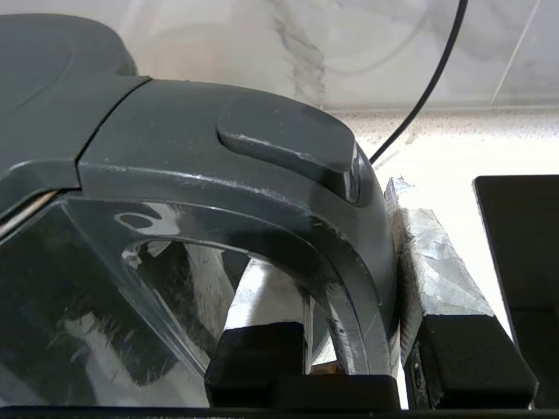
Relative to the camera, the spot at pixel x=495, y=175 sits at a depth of forty-two centimetres.
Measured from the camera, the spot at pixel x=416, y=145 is forty-six centimetres away.
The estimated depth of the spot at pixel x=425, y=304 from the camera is seven centimetres.
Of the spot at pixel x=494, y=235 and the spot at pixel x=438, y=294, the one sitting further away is the spot at pixel x=494, y=235.
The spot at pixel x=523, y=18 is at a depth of thirty-four centimetres.
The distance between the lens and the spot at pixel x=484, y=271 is thirty-seven centimetres.
